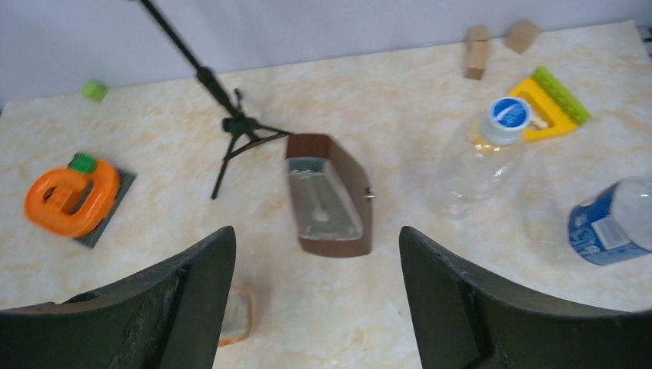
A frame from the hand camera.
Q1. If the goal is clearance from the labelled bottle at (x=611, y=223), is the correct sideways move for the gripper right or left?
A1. left

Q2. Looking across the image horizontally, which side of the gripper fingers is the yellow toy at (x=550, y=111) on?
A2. right

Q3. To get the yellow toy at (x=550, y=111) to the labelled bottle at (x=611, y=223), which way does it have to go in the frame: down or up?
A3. down

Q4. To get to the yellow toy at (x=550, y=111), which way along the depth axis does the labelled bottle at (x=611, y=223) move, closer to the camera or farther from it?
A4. farther

